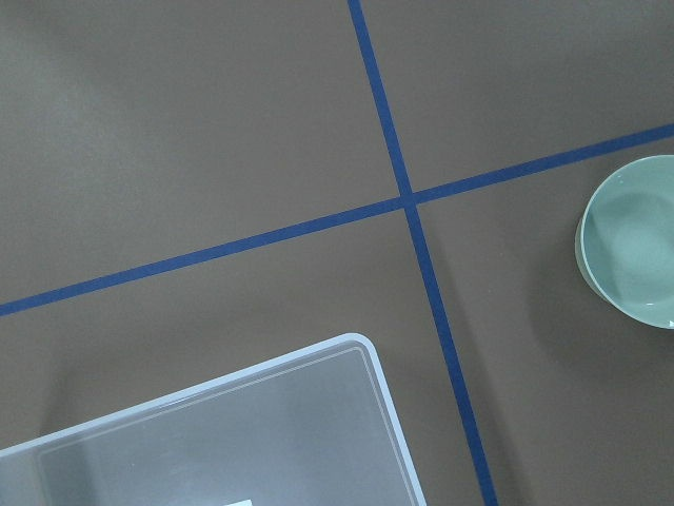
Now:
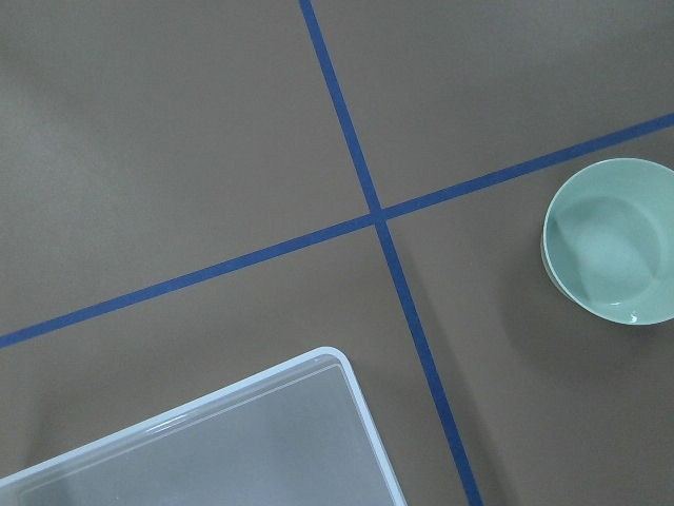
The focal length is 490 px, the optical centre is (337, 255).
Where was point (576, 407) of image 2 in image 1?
[598, 406]
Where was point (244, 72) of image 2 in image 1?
[278, 41]
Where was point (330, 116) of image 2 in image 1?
[364, 93]
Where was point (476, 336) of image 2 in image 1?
[501, 329]
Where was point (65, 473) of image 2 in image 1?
[82, 438]
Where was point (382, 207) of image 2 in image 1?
[413, 190]
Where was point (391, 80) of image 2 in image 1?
[430, 58]
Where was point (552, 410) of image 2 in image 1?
[573, 408]
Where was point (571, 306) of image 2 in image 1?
[601, 304]
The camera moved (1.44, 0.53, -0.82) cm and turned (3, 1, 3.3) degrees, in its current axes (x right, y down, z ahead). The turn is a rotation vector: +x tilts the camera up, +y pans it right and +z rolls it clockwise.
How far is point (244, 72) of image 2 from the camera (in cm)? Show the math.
In image 1: (278, 41)
Lens distortion: small
Corrected for the turn = (278, 41) rotated by (-3, -1, -3.3) degrees = (259, 74)
Disparity in x = 259 - 244 = 15 px
Pixels from centre = 259 - 337 = -78 px
Depth = (focal length × move right - pixels from centre × move ahead) / disparity = (490 × 1.44 - (-78) × (-0.82)) / 15 = (705.6 - 63.96) / 15 = 641.64 / 15 = 42.8 cm
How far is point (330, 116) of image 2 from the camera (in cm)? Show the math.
In image 1: (364, 93)
Lens distortion: small
Corrected for the turn = (364, 93) rotated by (-3, -1, -3.3) degrees = (347, 120)
Disparity in x = 347 - 330 = 17 px
Pixels from centre = 347 - 337 = 10 px
Depth = (focal length × move right - pixels from centre × move ahead) / disparity = (490 × 1.44 - 10 × (-0.82)) / 17 = (705.6 - (-8.2)) / 17 = 713.8 / 17 = 42.0 cm
